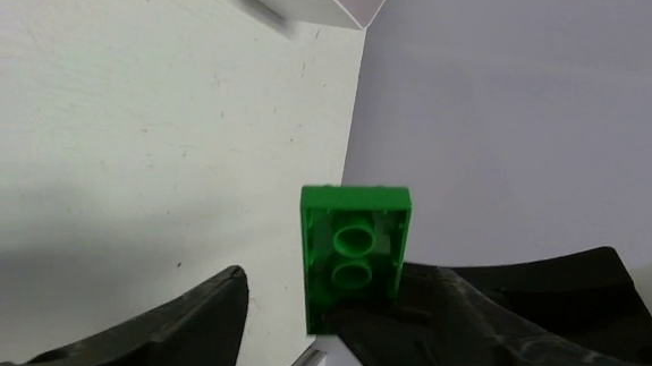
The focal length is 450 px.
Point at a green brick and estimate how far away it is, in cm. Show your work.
Position in the image: (354, 226)
Edges: (304, 260), (403, 260)
Apparent size = 403 - 304 = 99 px
Actual size ~ 3.1 cm
Depth = focal length * actual size / apparent size = 450 * 3.1 / 99 = 14.1 cm
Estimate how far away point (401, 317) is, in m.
0.151
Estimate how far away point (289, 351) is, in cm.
58.3
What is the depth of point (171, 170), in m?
0.280
